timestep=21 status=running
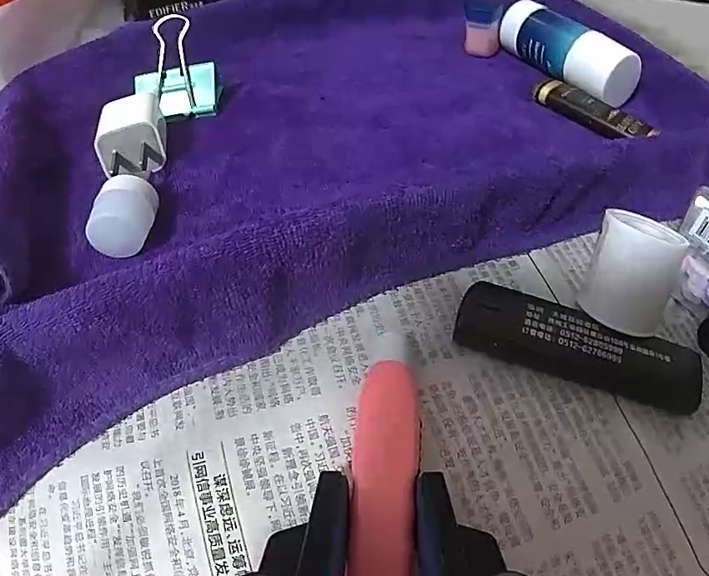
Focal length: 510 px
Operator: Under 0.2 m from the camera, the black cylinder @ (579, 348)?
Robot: Yep
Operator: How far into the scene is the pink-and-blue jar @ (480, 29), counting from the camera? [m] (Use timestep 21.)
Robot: Somewhere near 0.247 m.
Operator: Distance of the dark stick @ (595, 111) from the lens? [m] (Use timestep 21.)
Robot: Maybe 0.212 m.
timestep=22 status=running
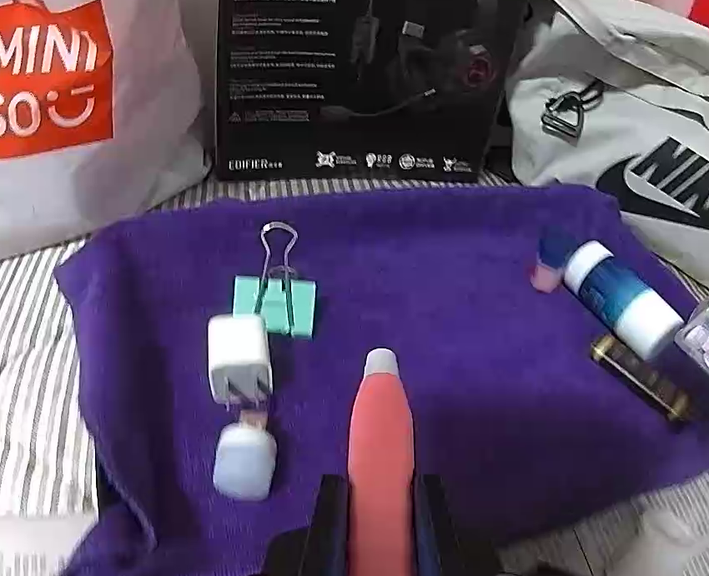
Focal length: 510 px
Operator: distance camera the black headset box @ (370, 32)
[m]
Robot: 0.311 m or so.
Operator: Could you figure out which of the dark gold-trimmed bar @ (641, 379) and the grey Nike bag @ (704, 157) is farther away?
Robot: The grey Nike bag, I'd say.
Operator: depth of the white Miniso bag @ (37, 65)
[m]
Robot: It's 0.203 m away.
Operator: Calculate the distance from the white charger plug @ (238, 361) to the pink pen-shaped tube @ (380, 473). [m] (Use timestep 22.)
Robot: Around 0.107 m.
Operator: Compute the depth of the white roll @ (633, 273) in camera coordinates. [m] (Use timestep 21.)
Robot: Estimated at 0.129 m.
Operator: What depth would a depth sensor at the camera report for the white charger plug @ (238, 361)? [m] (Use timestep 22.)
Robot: I'd say 0.206 m.
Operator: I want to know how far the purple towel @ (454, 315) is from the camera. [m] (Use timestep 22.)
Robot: 0.277 m from the camera.
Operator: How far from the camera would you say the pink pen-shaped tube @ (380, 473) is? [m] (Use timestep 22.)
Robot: Close to 0.115 m.
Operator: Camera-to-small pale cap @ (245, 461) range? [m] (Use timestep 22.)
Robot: It's about 0.177 m away.
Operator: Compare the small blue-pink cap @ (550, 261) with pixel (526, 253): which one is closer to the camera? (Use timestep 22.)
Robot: The small blue-pink cap @ (550, 261), I think.
